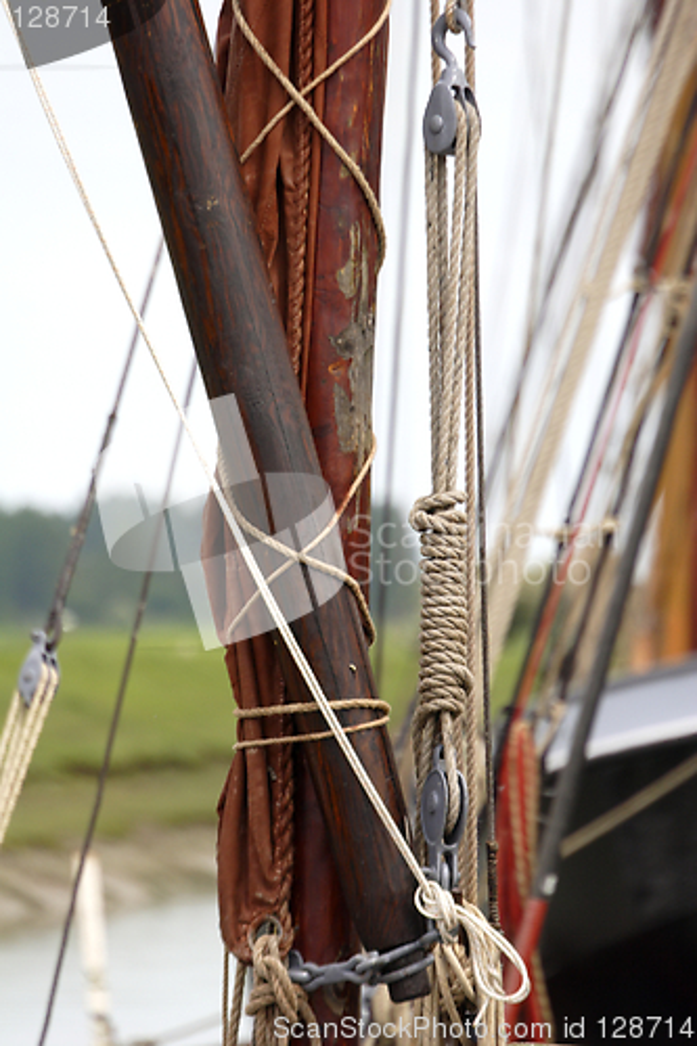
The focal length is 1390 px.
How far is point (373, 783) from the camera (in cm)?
220.2
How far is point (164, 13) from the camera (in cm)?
207.5
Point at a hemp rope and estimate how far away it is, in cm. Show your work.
Position in the image: (304, 551)
Endpoints: (218, 448), (373, 641)
Apparent size = √((373 - 218)² + (641 - 448)²) = 248 px
Physical size ≈ 38.7 cm
Distance = focal length × physical size / apparent size = 1390 × 38.7 / 248 = 216.9 cm
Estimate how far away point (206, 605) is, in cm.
230.9
